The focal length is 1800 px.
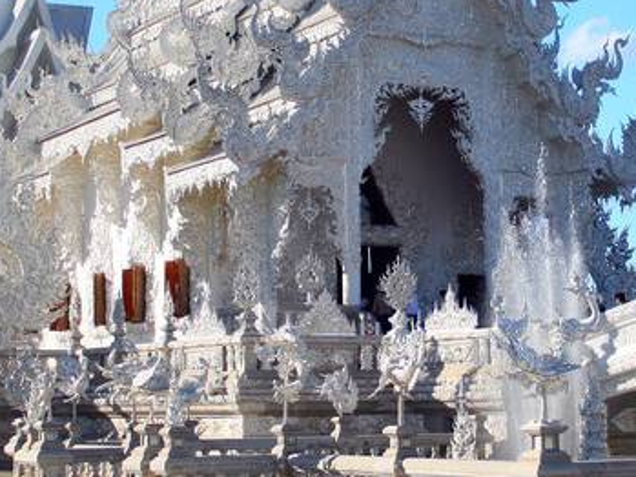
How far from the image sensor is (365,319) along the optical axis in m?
25.8

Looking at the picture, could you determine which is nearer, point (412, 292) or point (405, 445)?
point (405, 445)

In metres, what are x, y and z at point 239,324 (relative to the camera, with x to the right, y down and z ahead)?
(-1.04, 1.15, 24.35)

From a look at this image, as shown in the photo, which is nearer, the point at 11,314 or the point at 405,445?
the point at 405,445

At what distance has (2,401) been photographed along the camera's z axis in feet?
101

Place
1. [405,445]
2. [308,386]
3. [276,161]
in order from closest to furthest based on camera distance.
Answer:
1. [405,445]
2. [308,386]
3. [276,161]

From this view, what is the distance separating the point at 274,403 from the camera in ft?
74.0

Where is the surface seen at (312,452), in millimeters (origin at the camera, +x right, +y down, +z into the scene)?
(-43, 1905, 16187)

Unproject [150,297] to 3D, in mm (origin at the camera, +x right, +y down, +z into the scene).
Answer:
(-2962, 1047, 32537)

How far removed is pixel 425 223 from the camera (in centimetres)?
3111

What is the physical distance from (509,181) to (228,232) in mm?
4949

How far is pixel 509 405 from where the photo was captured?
70.8 feet

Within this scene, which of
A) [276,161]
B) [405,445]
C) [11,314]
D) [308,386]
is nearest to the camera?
[405,445]

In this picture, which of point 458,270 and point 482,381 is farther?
point 458,270

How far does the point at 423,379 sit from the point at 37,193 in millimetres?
15196

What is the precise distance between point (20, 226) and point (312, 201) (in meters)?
8.79

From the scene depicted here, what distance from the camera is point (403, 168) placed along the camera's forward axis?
31.3 metres

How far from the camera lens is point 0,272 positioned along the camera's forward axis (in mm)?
33991

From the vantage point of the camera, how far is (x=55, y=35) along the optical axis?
49.4 metres

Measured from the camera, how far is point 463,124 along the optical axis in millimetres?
28790

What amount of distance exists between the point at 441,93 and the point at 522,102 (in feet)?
4.52

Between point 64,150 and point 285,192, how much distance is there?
8652 mm

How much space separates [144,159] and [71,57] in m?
5.42
